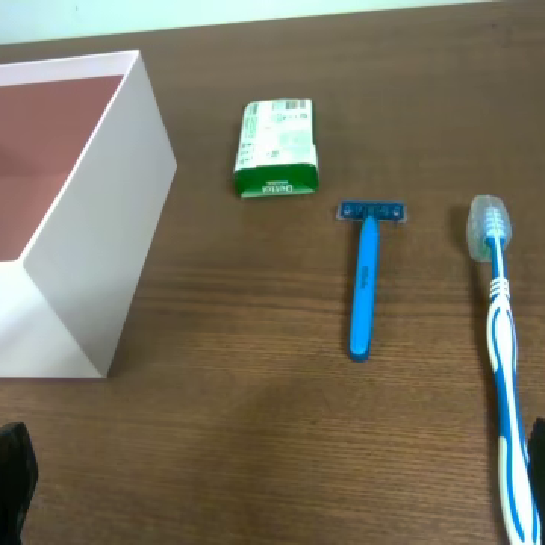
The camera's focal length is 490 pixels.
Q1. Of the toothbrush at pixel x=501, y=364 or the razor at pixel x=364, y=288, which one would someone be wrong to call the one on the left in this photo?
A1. The toothbrush

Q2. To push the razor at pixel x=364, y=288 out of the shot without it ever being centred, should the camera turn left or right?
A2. Left

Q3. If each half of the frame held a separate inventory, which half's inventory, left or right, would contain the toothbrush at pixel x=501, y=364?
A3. Right

